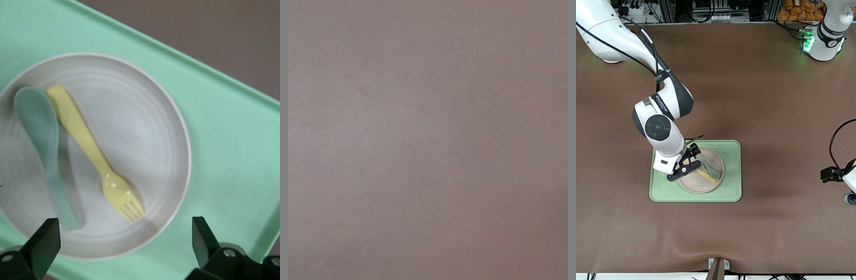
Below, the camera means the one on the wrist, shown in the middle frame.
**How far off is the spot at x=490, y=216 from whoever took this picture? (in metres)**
The depth is 0.419 metres.

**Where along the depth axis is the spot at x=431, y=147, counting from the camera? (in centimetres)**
Approximately 42.4 centimetres.

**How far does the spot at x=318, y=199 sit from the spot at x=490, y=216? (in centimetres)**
They're about 13.0 centimetres apart.

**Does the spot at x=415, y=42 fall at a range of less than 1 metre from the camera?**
Yes.

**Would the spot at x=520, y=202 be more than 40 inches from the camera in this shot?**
No.

